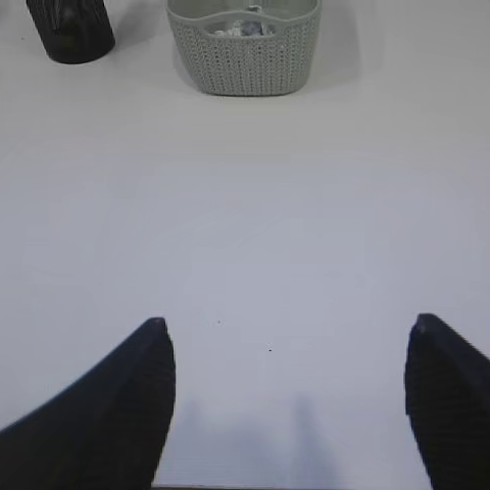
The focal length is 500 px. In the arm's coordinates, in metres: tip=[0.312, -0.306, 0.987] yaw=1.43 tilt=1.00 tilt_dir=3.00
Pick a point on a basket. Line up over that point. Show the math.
Basket: pixel (271, 63)
Going straight down, the gripper lands at: (281, 466)
Error right in the image ≈ -0.010 m
Error up in the image ≈ 0.362 m
Image right, in the arm's axes = (cos(yaw), sin(yaw)) = (cos(1.43), sin(1.43)) = (0.140, 0.990)
Image up, in the arm's axes = (-sin(yaw), cos(yaw)) = (-0.990, 0.140)
Move = error right × image right + error up × image up = -0.010 × (0.140, 0.990) + 0.362 × (-0.990, 0.140) = (-0.360, 0.041) m
Goal = tip + move = (0.312, -0.306) + (-0.360, 0.041) = (-0.048, -0.265) m
Length of the move = √((-0.360)² + 0.041²) = 0.362 m
Lined up before the move (within 0.02 m)? 0.362 ≥ 0.02, so no
